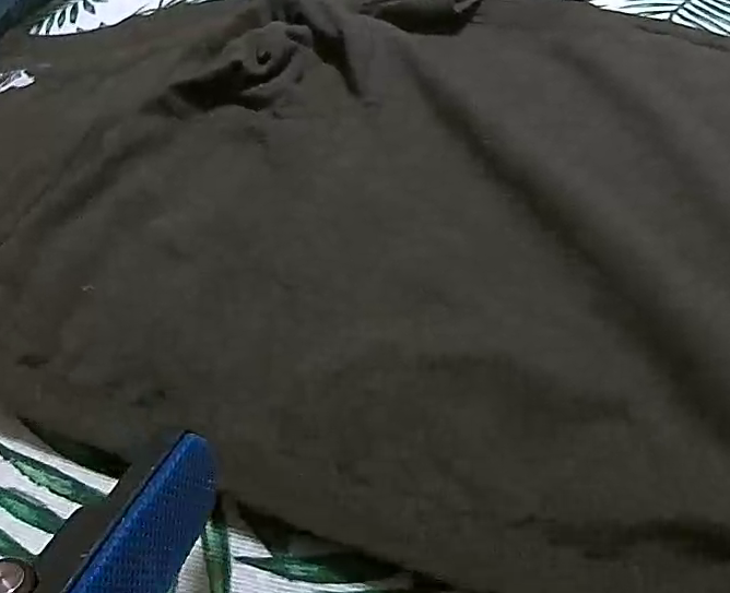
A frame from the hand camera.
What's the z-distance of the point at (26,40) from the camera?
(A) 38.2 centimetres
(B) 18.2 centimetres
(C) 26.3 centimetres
(A) 38.2 centimetres
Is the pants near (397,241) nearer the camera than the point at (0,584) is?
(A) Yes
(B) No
(B) No
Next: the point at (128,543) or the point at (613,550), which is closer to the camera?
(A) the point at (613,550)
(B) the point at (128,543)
(B) the point at (128,543)
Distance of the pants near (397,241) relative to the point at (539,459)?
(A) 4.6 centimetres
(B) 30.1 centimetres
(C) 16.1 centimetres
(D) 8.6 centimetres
(D) 8.6 centimetres
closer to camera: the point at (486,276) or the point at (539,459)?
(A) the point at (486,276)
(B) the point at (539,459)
(B) the point at (539,459)
